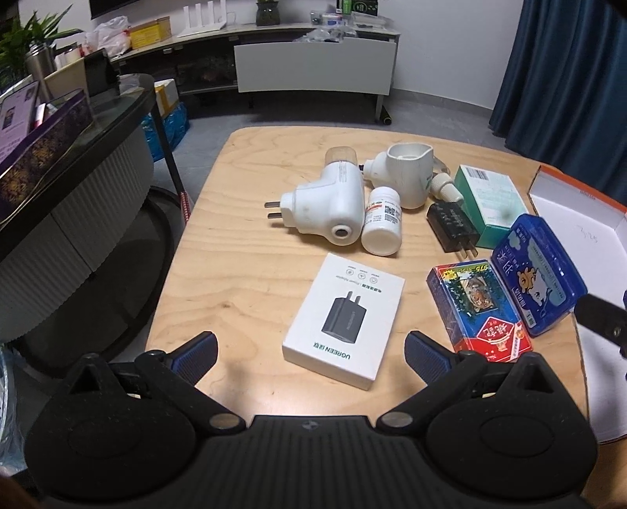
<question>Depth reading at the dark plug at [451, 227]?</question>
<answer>22.5 centimeters.</answer>
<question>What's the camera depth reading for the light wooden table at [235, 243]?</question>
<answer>23.9 centimeters.</answer>
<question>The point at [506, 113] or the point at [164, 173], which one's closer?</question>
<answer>The point at [164, 173].</answer>
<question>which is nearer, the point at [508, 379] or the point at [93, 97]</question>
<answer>The point at [508, 379].</answer>
